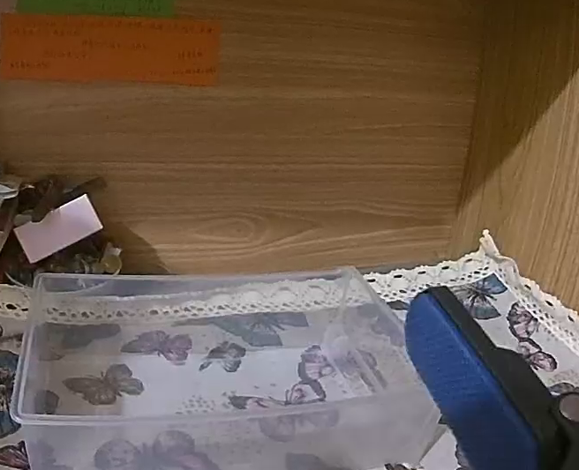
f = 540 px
Along the viewing direction, how far away is the surface at x=372, y=257? Use centimeters.
65.7
Which is farther from the spot the photo was taken from, the surface at x=14, y=354 or the surface at x=469, y=176?
surface at x=469, y=176
From this vantage point, how far off is the surface at x=421, y=319? Use centimeters.
11.2
How far is the surface at x=27, y=351 from me, looking through this camera? Use centimeters.
29.4
How far does the surface at x=244, y=181 lie from the point of view of this shot? Use centimeters.
55.7
